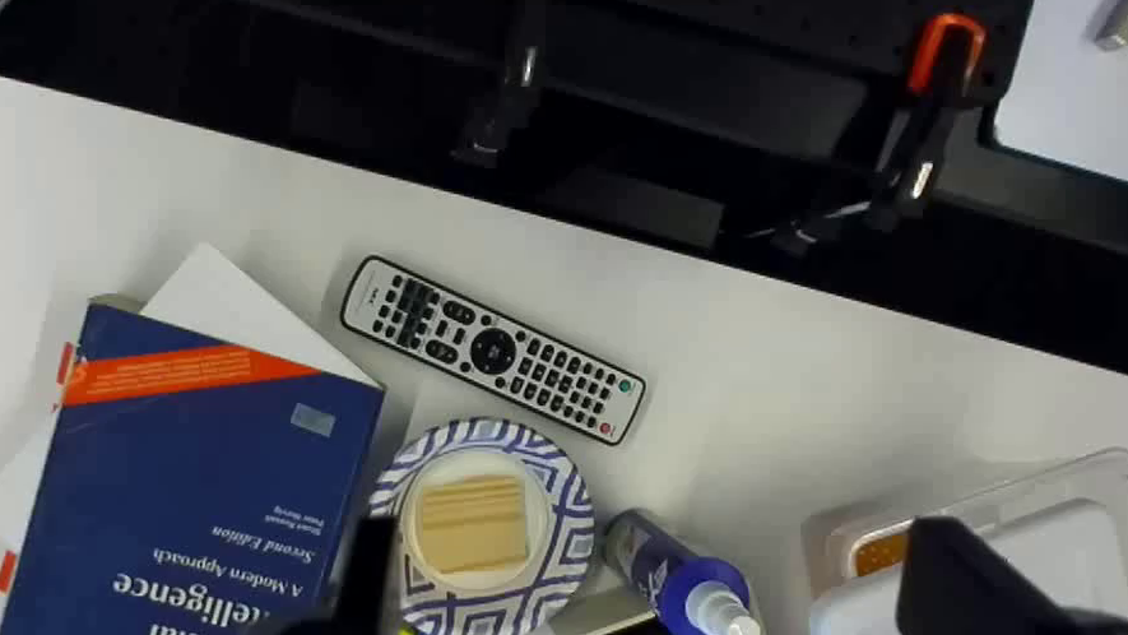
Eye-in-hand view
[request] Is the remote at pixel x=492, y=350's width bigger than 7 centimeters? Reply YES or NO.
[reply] NO
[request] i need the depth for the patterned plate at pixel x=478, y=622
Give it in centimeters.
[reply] 62.7 centimeters
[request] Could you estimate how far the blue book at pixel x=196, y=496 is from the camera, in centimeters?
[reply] 56.8 centimeters
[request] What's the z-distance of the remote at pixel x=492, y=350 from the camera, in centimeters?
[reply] 60.6 centimeters
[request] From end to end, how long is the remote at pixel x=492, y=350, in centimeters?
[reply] 20.6 centimeters
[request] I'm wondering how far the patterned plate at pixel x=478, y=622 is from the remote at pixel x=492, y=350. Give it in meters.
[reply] 0.182 meters
